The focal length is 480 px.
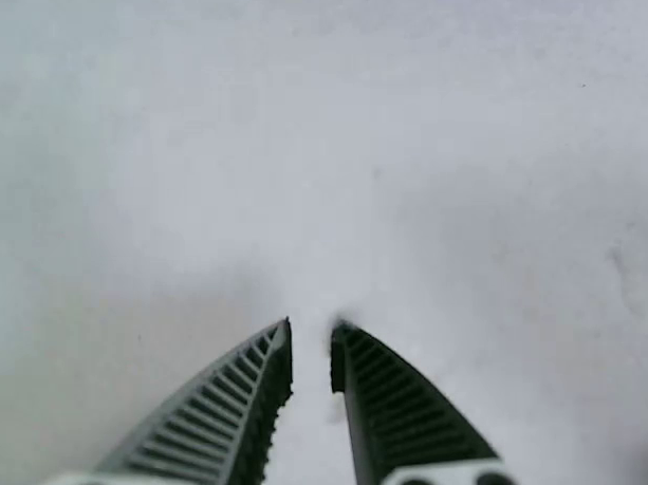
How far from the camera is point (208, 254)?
169 millimetres

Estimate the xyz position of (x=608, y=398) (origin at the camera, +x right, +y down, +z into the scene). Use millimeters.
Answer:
(96, 53, 167)

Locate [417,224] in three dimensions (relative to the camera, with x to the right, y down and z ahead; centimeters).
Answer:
(3.4, -0.7, 17.9)

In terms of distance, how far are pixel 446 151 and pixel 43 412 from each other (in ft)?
0.548

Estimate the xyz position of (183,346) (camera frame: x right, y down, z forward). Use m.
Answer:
(-0.047, 0.035, 0.160)

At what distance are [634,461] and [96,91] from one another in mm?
232

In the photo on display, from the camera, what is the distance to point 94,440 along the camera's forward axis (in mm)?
150

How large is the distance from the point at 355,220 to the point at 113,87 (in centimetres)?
10.8

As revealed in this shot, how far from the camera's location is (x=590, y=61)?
20.4cm

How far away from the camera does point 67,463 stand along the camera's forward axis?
148 millimetres

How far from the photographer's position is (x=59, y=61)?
0.187 metres

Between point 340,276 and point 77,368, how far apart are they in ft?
0.303

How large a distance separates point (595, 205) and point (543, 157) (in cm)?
2.6

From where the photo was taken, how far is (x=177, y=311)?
0.534 feet

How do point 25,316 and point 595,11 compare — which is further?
point 595,11

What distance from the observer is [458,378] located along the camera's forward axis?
16.5cm

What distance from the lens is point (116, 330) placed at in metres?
0.160

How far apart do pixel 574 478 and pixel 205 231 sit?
14.7cm

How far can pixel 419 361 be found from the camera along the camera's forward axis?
16.6 cm

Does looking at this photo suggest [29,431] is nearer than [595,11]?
Yes
